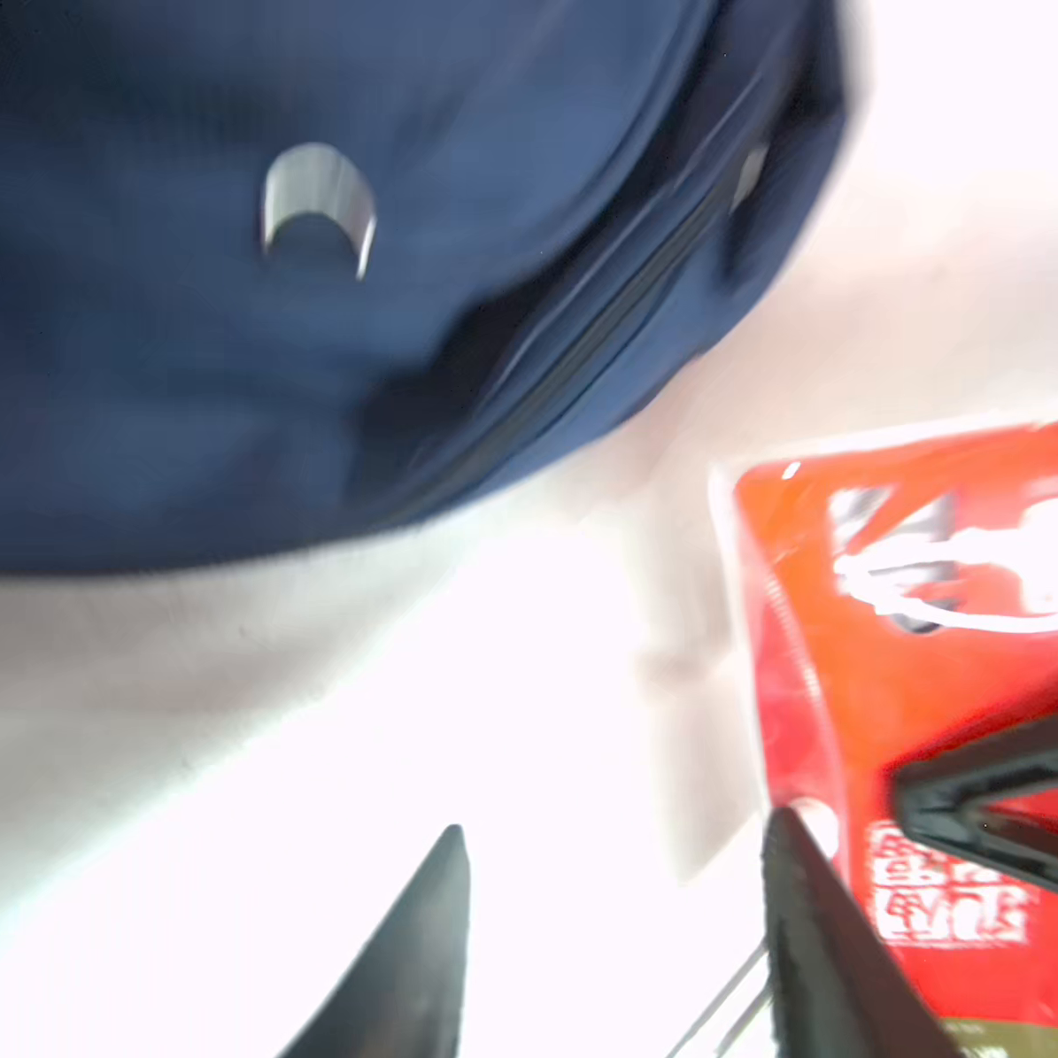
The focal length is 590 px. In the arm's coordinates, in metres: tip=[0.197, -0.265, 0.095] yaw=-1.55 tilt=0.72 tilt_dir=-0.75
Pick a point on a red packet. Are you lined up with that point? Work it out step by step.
Red packet: pixel (949, 566)
Going straight down, the gripper lands at: (443, 726)
Error right in the picture ≈ 0.081 m
Error up in the picture ≈ 0.043 m
Picture right, in the arm's axes = (cos(yaw), sin(yaw)) = (cos(-1.55), sin(-1.55)) = (0.021, -1.000)
Picture up, in the arm's axes = (-sin(yaw), cos(yaw)) = (1.000, 0.021)
Move = error right × picture right + error up × picture up = 0.081 × (0.021, -1.000) + 0.043 × (1.000, 0.021) = (0.045, -0.080) m
Target = tip + move = (0.197, -0.265) + (0.045, -0.080) = (0.242, -0.345) m
Distance to move = √(0.045² + (-0.080)²) = 0.092 m
Lined up (within 0.02 m)? 0.092 ≥ 0.02, so no
